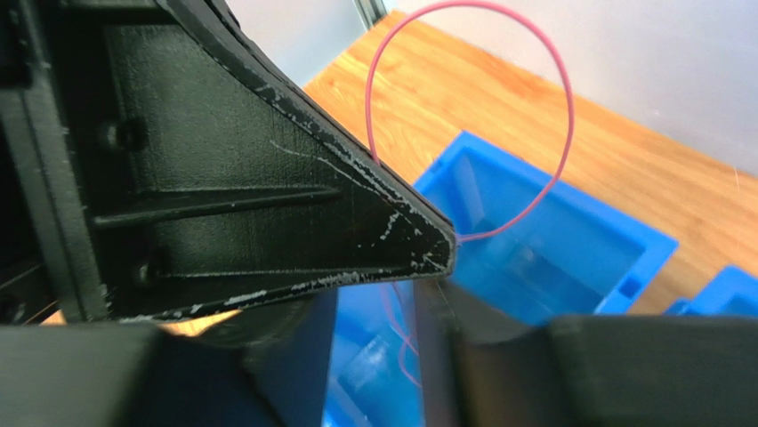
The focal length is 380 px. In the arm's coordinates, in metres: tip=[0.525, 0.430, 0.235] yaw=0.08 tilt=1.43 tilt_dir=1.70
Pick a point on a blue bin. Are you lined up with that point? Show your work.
Blue bin: at (727, 298)
Spot straight below the gripper: (372, 255)
Error right in the image ≈ 0.148 m
Error up in the image ≈ -0.003 m
Image right, in the arm's axes = (cos(yaw), sin(yaw)) = (cos(0.08), sin(0.08)) = (0.997, 0.080)
Image up, in the arm's axes = (-sin(yaw), cos(yaw)) = (-0.080, 0.997)
Move = error right * image right + error up * image up = 0.148 * (0.997, 0.080) + (-0.003) * (-0.080, 0.997) = (0.148, 0.009) m
Target = tip + move = (0.525, 0.430) + (0.148, 0.009) = (0.673, 0.439) m
Distance to move = sqrt(0.148^2 + 0.009^2) = 0.148 m
Lined up (within 0.02 m)? 0.148 >= 0.02, so no
